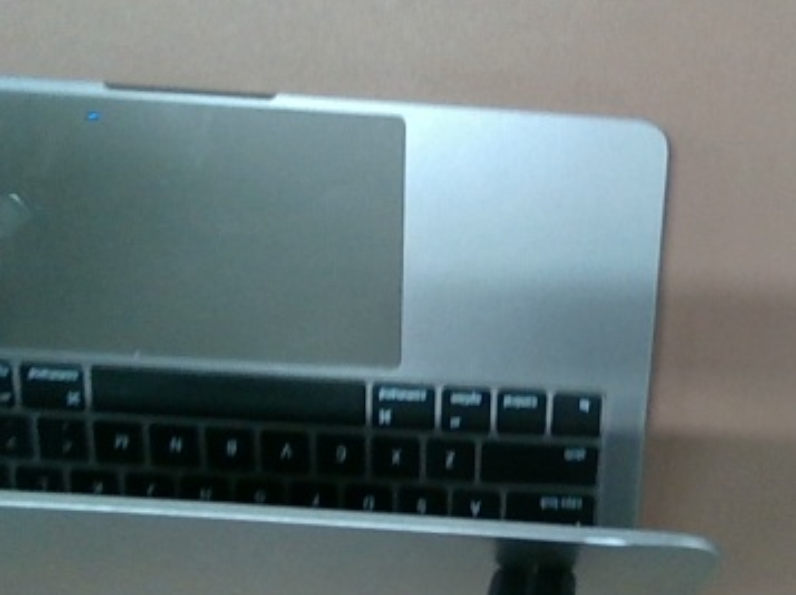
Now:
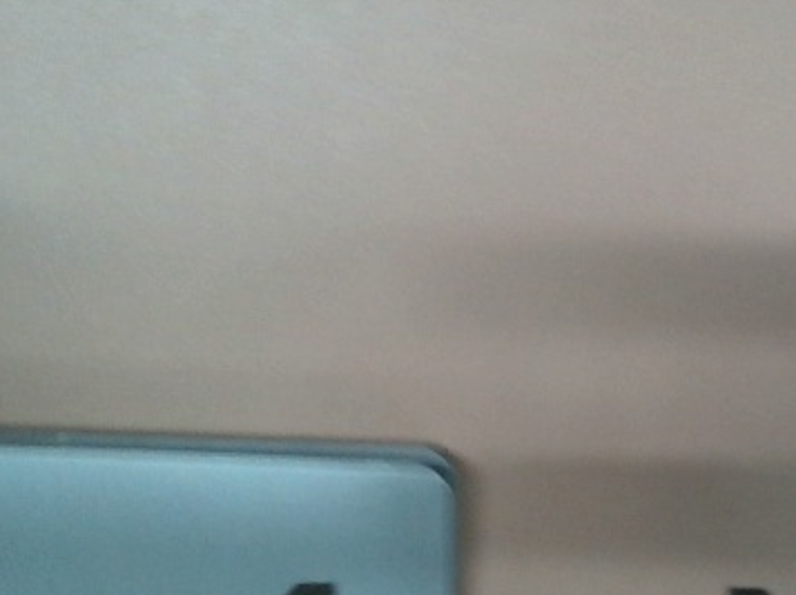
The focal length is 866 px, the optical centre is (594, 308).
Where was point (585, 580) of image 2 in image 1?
[781, 269]
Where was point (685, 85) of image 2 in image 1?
out of view
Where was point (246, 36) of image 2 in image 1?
out of view
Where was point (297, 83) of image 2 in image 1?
out of view
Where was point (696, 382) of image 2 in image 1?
out of view
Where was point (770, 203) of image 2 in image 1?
out of view
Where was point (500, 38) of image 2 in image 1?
out of view
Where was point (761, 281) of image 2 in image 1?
out of view
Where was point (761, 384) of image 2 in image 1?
out of view
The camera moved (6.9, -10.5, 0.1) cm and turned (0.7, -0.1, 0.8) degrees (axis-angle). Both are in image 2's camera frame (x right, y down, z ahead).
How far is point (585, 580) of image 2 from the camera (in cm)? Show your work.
Match in image 1: (781, 269)
Lens distortion: small
Corrected for the turn = (781, 269) rotated by (-0.7, 0.1, -0.8) degrees = (782, 277)
Shift in y = 277 − 580 = -303 px
Pixels from centre = 277 − 308 = -31 px
Depth = (focal length × move down − pixels from centre × move ahead) ÷ shift = (866 × (-10.5) − (-31) × 0.1) ÷ (-303) = (-9093 − (-3.1)) ÷ (-303) = -9089.9 ÷ (-303) = 30.0 cm
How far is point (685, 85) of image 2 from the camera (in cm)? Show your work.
Match in image 1: out of view, so can't triangulate
Estimated depth ≈ 26.6 cm
